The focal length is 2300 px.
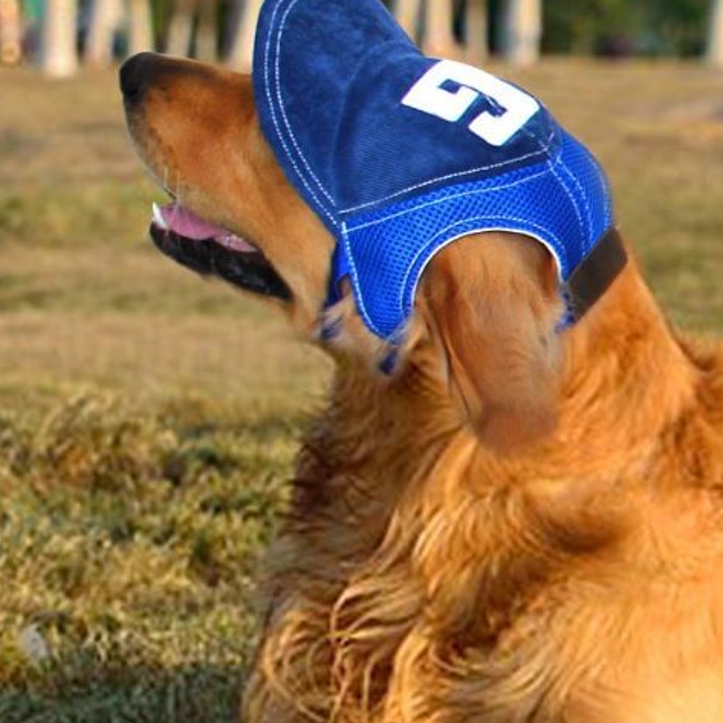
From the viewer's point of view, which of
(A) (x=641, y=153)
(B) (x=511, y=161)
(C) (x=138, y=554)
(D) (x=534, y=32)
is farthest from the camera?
(D) (x=534, y=32)

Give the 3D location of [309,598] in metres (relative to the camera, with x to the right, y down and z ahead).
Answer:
(-0.09, 0.40, 3.91)

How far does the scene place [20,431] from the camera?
24.6 feet

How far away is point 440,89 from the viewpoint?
3.52 metres

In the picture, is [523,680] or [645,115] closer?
[523,680]

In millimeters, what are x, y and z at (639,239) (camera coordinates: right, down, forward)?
(1716, -754, 14128)

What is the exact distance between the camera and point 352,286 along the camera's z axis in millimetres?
3525

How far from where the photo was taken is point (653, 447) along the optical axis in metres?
3.77

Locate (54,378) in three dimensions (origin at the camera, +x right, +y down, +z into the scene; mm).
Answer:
(-1239, 68, 9300)

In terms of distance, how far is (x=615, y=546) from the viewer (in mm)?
3755

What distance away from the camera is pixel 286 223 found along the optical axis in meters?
3.59

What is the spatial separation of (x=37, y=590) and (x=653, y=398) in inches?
104

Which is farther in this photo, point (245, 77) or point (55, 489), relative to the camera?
point (55, 489)

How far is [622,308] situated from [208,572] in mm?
2913

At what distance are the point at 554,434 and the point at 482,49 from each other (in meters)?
63.3

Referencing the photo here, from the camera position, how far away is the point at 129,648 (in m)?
5.60

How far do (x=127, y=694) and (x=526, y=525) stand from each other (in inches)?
72.1

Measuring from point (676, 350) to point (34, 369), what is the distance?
6.20m

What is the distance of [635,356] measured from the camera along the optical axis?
12.1 ft

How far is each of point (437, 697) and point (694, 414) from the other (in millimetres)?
641

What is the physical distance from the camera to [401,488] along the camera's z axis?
3.75 metres

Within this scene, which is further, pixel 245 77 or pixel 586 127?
pixel 586 127

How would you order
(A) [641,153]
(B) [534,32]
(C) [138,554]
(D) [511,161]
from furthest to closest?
(B) [534,32] → (A) [641,153] → (C) [138,554] → (D) [511,161]
